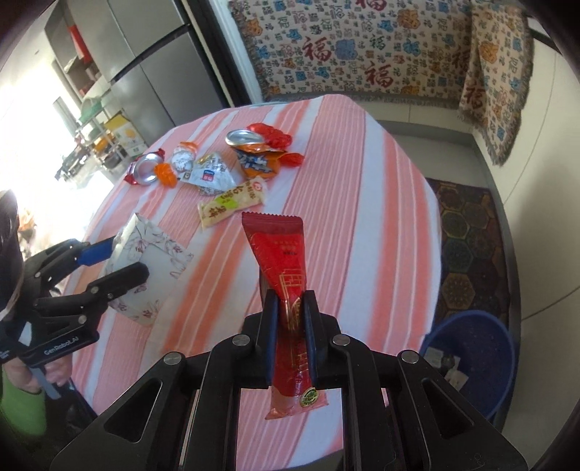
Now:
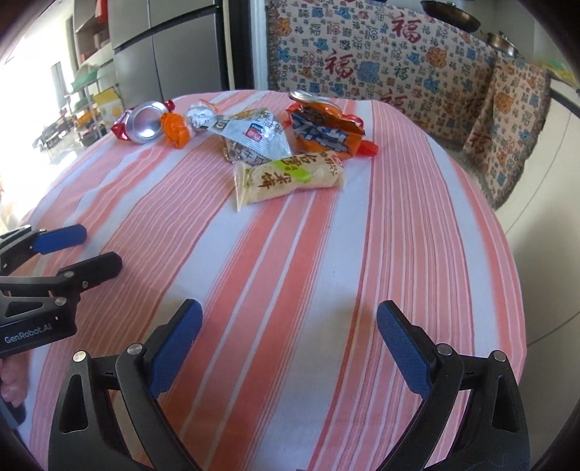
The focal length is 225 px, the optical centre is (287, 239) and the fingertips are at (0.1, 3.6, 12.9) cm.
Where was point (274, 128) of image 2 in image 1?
[220, 169]
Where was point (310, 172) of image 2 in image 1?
[237, 201]
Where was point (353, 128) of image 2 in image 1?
[270, 154]
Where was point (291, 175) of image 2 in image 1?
[226, 206]
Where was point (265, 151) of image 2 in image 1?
[218, 186]
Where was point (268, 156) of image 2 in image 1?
[220, 189]
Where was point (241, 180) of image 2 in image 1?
[200, 214]
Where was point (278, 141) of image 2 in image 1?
[224, 177]
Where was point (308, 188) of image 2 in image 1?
[240, 210]
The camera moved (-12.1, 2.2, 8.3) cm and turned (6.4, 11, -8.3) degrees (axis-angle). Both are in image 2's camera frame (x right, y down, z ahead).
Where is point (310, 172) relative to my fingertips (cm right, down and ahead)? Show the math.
Same point in image 1: (237, 201)
Lens distortion: small
Without the rotation = (237, 201) rotated by (-6.4, -11, 8.3) degrees = (195, 215)
Parallax in x = 195 − 310 = -115 px
Pixels from centre = 195 − 287 = -92 px
Depth = (focal length × move right − pixels from centre × move ahead) ÷ parallax = (225 × (-12.1) − (-92) × 8.3) ÷ (-115) = (-2722.5 − (-763.6)) ÷ (-115) = -1958.9 ÷ (-115) = 17.0 cm
Right of the camera ≈ 1.8 cm
Down from the camera ≈ -5.3 cm
Offset = (right, down, depth) − fingertips = (1.8, -5.3, 17.0) − (0.1, 3.6, 12.9) = (1.7, -8.9, 4.1) cm
Is that point where the fingertips would close? no
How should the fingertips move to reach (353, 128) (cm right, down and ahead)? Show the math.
Same point in image 1: (270, 154)
Lens distortion: too large to triangulate
Estimated depth ≈ 18.9 cm
Right of the camera ≈ 6.3 cm
Down from the camera ≈ -10.7 cm
Offset = (right, down, depth) − fingertips = (6.3, -10.7, 18.9) − (0.1, 3.6, 12.9) = (6.2, -14.3, 6.0) cm
Is that point where the fingertips would close? no
